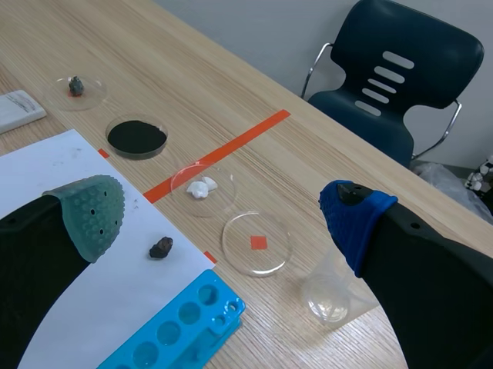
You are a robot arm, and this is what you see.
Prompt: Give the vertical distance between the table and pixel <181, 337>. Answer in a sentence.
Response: Measured up from the table, pixel <181, 337> is at 7.3 centimeters.

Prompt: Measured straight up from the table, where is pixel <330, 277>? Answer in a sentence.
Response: Measured up from the table, pixel <330, 277> is at 8.2 centimeters.

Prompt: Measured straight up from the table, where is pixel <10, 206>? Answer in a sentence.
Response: Measured up from the table, pixel <10, 206> is at 0.0 centimeters.

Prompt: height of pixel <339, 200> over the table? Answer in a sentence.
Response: Relative to the table, the height of pixel <339, 200> is 26.3 centimeters.

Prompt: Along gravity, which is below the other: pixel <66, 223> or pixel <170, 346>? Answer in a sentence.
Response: Of pixel <66, 223> and pixel <170, 346>, pixel <170, 346> is lower.

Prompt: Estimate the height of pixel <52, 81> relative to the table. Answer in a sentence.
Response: Measured up from the table, pixel <52, 81> is at 0.0 centimeters.

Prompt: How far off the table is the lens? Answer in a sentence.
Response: The lens's height over the table is 34.5 centimeters.

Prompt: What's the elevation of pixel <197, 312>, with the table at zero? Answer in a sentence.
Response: Measured up from the table, pixel <197, 312> is at 7.1 centimeters.

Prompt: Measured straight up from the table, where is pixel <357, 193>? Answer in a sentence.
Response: Pixel <357, 193> is 27.2 centimeters above the table.

